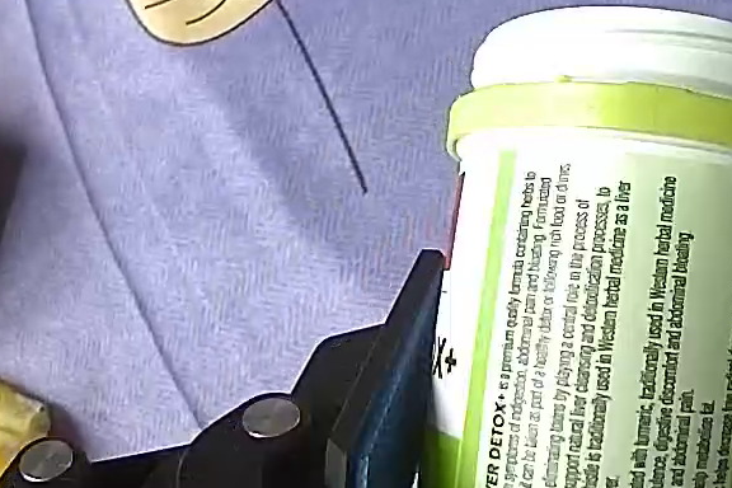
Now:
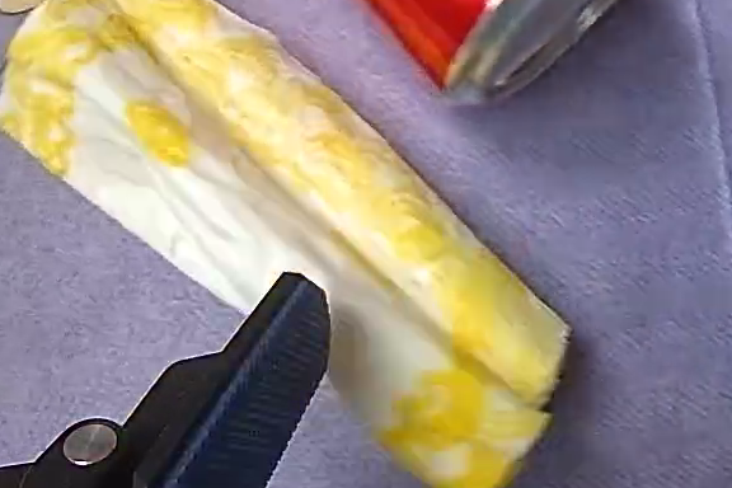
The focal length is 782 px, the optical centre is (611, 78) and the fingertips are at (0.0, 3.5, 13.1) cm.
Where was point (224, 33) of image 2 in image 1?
out of view
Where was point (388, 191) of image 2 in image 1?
out of view
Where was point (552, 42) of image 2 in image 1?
out of view
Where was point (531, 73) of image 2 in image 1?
out of view
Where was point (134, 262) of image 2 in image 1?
out of view
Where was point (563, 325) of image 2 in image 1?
[41, 405]
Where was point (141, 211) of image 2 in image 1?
out of view
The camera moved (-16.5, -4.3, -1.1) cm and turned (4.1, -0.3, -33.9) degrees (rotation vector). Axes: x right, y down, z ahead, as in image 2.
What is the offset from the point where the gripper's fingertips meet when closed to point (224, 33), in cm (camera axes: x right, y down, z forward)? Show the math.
In image 1: out of view, so can't triangulate
Depth ≈ 14.6 cm
Right of the camera ≈ -7.9 cm
Down from the camera ≈ -0.9 cm
From the fingertips = (right, down, depth) - fingertips = (-7.9, -0.9, 14.6) - (0.0, 3.5, 13.1) = (-7.9, -4.4, 1.5) cm
Between the fingers? no
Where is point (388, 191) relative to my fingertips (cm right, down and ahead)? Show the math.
In image 1: out of view, so can't triangulate
Depth ≈ 14.0 cm
Right of the camera = (x - centre x) * depth / focal length = (388 - 611) * 14.0 / 782 = -4.0 cm
Down from the camera = (y - centre y) * depth / focal length = (191 - 78) * 14.0 / 782 = 2.0 cm
From the fingertips = (right, down, depth) - fingertips = (-4.0, 2.0, 14.0) - (0.0, 3.5, 13.1) = (-4.0, -1.5, 0.9) cm
Between the fingers? maybe
